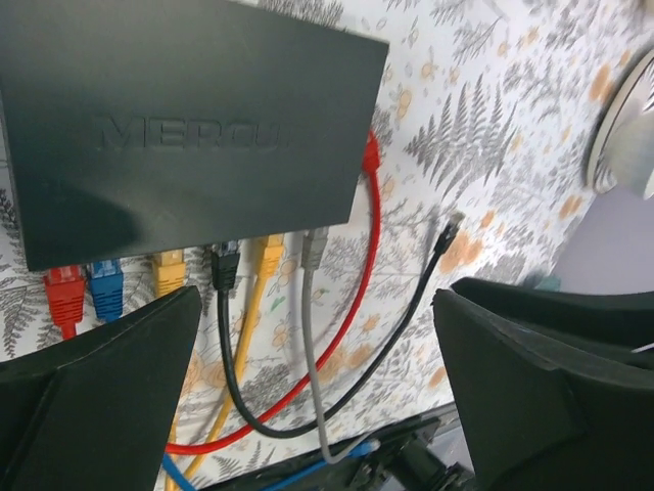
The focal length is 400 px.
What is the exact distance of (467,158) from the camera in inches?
13.39

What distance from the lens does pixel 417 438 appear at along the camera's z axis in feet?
1.860

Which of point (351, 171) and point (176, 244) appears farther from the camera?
point (351, 171)

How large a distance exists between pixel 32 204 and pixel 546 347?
15.7cm

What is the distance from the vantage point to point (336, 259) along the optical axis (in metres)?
0.289

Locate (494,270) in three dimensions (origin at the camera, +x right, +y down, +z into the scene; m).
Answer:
(0.219, 0.026, 0.498)

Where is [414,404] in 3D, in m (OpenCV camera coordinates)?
(0.128, 0.208, 0.534)

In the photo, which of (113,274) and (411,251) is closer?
(113,274)

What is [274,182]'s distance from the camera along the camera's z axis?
191 mm

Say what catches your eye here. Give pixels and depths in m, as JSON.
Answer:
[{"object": "loose black plug", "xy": [450, 228], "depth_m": 0.340}]

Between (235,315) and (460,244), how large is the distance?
25.4 centimetres

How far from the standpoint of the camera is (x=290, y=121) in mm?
181

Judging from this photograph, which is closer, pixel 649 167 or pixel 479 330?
pixel 479 330

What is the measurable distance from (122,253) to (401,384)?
393mm

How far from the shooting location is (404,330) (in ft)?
1.355

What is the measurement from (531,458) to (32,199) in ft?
0.521

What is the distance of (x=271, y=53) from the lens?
0.529 ft

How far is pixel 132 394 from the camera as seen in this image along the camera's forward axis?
0.321ft
